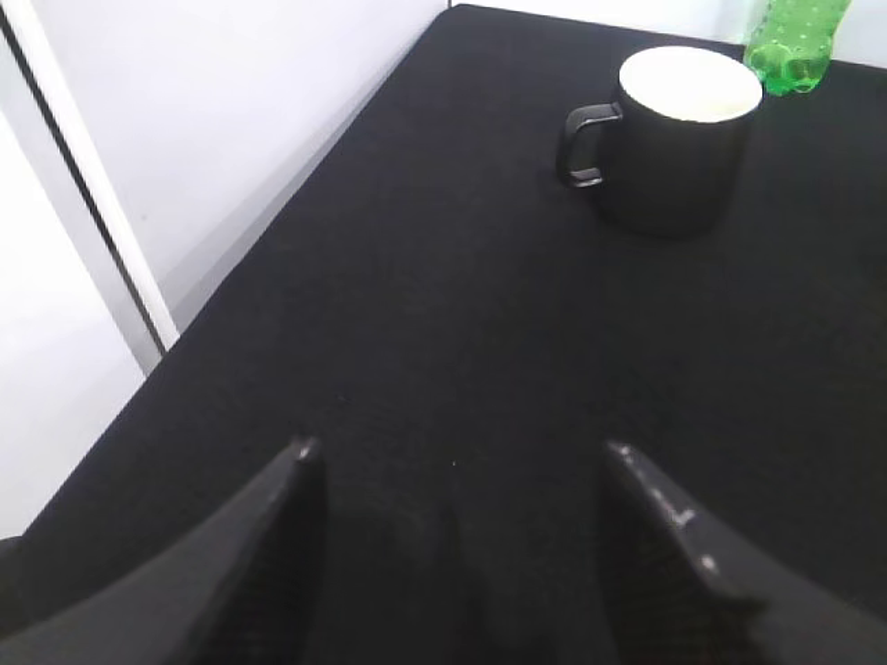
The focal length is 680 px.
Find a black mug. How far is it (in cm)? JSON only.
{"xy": [675, 123], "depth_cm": 37.6}
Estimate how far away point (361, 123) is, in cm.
51.0
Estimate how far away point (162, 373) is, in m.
0.353
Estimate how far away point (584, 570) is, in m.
0.283
